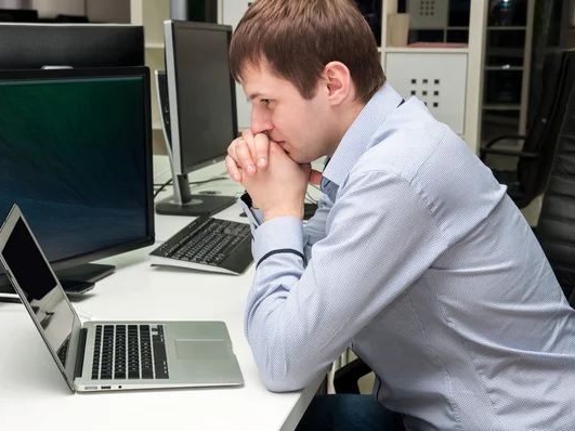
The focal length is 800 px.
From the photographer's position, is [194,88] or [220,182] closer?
[194,88]

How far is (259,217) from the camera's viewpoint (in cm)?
136

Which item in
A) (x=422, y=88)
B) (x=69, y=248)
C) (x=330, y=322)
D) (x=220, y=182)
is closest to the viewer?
(x=330, y=322)

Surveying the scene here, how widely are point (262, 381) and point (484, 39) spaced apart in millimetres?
2483

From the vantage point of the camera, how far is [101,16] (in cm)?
406

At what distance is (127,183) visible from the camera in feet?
5.40

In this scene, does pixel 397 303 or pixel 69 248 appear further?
pixel 69 248

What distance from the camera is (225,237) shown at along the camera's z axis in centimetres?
181

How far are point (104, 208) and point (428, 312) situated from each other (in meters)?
0.78

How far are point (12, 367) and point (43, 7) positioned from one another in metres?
3.18

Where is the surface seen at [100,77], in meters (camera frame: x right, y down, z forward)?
(-0.36, -0.27, 1.56)

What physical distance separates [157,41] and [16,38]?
2.09m

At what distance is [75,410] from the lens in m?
1.02

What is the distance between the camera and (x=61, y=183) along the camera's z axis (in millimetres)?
1499

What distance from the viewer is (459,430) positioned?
108 centimetres

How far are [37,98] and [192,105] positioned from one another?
0.66m

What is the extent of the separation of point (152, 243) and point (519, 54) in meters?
2.92

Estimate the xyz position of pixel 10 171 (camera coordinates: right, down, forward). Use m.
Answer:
(-0.48, -0.08, 1.39)

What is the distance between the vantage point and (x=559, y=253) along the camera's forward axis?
217cm

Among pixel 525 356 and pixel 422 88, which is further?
pixel 422 88

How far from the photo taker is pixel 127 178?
1.64 meters

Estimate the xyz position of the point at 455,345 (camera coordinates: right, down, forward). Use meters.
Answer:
(0.22, 0.17, 1.07)

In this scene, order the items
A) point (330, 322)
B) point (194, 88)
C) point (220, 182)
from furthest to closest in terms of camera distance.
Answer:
point (220, 182)
point (194, 88)
point (330, 322)
